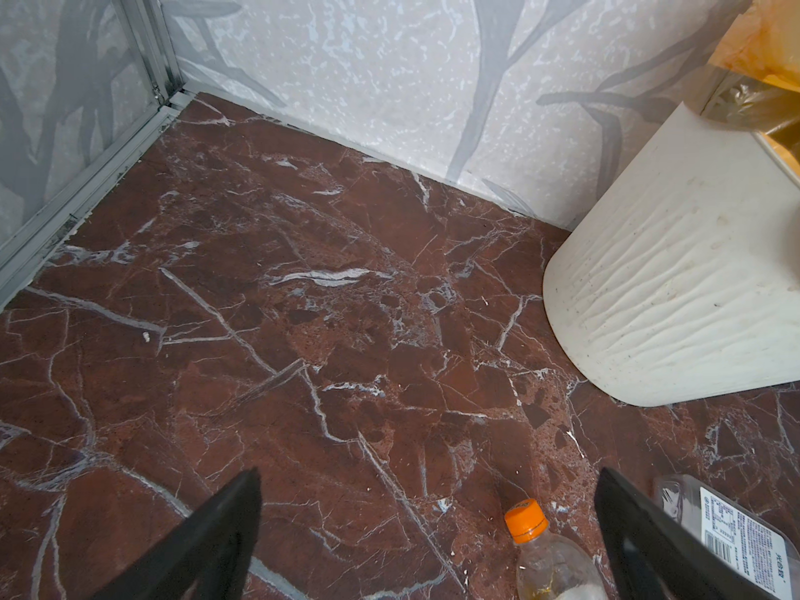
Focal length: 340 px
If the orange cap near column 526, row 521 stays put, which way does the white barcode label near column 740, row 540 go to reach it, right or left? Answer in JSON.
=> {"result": "left"}
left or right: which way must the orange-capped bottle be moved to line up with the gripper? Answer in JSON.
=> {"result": "left"}
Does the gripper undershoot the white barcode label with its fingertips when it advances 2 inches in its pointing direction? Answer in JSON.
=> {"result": true}
